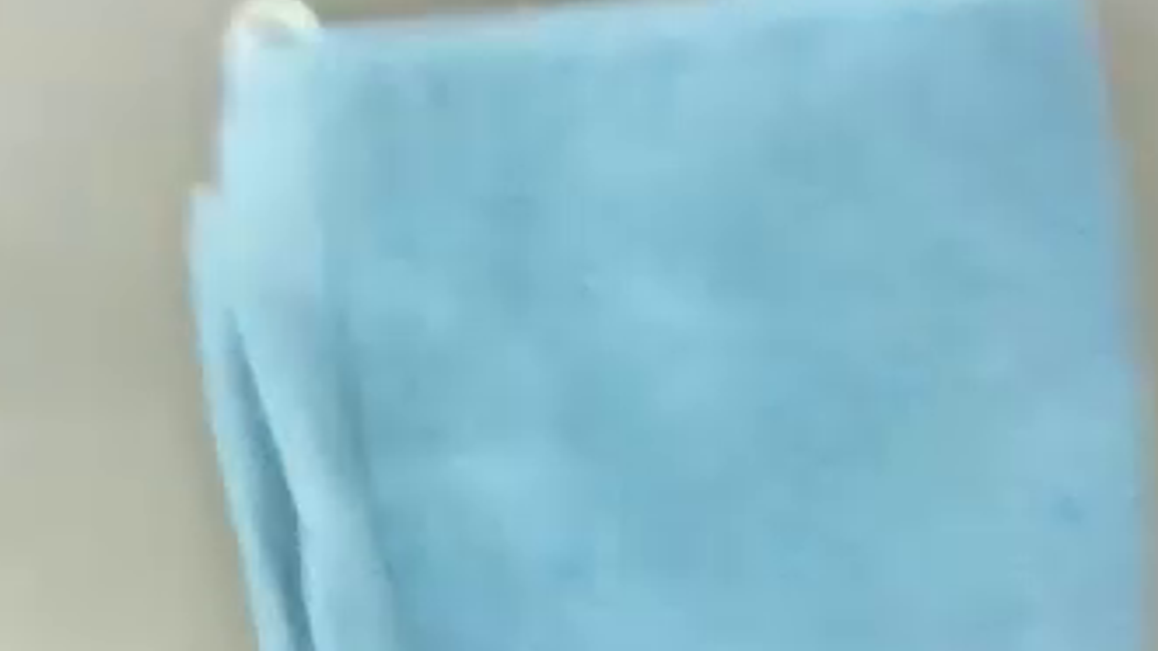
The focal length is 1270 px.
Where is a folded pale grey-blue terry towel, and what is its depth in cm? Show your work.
Location: (687, 418)
Opposite edges: (225, 493), (1143, 386)
Span in pixels = sqrt((1143 - 225)^2 + (493 - 386)^2) = 924 px
Physical span: about 19.4 cm
Depth = focal length * physical span / span in pixels = 1270 * 19.4 / 924 = 26.7 cm
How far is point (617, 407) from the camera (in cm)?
25.5
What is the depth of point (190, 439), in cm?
26.4
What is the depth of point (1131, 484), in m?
0.250
